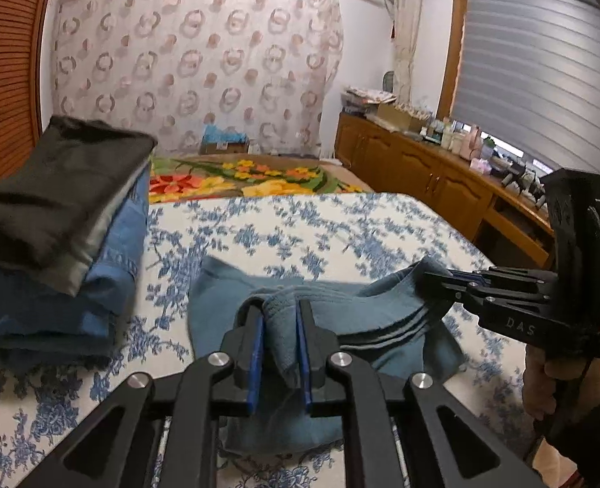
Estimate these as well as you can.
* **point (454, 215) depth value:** 128 cm
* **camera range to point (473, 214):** 117 cm
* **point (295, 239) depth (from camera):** 33 cm
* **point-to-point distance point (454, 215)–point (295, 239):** 130 cm
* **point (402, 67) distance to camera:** 168 cm
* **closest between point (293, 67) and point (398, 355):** point (398, 355)
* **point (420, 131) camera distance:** 162 cm
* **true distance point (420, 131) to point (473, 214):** 78 cm
